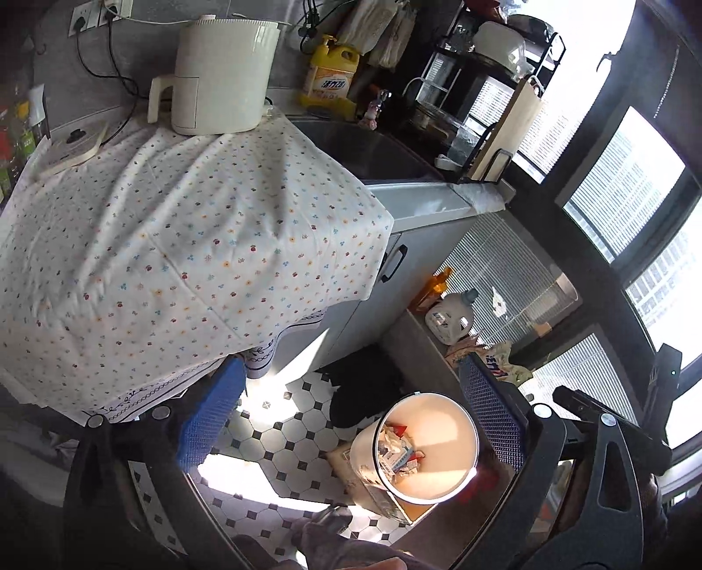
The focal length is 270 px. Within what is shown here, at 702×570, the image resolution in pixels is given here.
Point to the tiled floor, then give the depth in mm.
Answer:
(281, 443), 932 mm

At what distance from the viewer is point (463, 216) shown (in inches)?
23.36

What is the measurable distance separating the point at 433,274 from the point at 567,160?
58.4cm

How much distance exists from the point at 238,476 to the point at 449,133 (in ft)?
4.473

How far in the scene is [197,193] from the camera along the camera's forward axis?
33.4 centimetres

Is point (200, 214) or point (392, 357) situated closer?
point (200, 214)

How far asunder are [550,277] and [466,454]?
0.587 metres

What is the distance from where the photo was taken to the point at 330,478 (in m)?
0.888

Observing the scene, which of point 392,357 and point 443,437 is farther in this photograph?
point 392,357

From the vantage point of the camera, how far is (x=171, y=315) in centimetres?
27.8

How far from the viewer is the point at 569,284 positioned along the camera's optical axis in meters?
0.628

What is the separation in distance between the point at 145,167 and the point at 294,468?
3.613 ft

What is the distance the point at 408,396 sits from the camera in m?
0.498

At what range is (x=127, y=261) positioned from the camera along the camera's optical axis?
0.232m

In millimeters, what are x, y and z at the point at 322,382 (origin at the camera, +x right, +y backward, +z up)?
(-124, -1153, -463)

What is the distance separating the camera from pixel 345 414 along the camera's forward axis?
1091 millimetres

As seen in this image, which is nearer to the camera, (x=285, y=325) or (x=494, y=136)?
(x=285, y=325)

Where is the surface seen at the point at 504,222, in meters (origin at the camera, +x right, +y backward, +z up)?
(0.505, -0.769, 0.189)
